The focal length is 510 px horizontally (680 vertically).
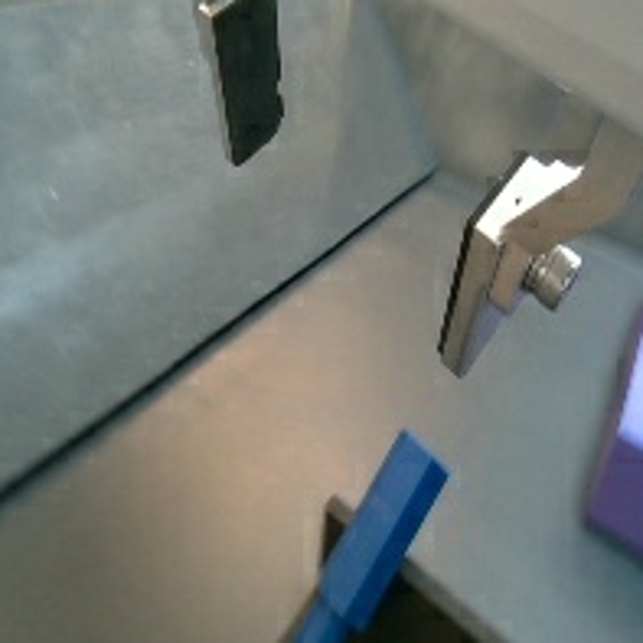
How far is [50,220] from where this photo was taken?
303 mm

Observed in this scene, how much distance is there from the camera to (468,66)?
551mm

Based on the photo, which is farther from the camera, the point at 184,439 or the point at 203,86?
the point at 203,86

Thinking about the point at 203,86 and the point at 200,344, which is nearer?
the point at 200,344

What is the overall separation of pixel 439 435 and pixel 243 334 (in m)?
0.147

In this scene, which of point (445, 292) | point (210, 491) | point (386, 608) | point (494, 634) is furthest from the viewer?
point (445, 292)

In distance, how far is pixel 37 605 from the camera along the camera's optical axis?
225 mm

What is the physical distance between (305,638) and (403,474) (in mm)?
58

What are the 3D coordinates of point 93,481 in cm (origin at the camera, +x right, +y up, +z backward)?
(-12.3, -6.5, -27.1)

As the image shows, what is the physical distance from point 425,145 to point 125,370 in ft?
1.335

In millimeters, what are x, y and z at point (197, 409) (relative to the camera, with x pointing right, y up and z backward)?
(-77, -41, -314)

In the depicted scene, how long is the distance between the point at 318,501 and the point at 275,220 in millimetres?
195

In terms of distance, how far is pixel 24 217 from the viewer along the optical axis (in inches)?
11.59

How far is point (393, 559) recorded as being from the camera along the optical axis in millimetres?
185

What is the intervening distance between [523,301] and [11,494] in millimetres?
382

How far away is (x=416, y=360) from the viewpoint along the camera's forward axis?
36.6 cm

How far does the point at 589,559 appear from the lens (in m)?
0.268

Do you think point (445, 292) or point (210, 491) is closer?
point (210, 491)

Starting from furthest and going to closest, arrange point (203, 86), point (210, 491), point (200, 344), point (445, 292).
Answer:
point (445, 292) → point (203, 86) → point (200, 344) → point (210, 491)

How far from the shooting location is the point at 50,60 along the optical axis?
32.9 cm

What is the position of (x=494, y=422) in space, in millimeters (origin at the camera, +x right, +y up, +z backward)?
(113, -50, -331)

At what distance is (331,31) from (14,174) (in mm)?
339

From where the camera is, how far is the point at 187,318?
343 millimetres
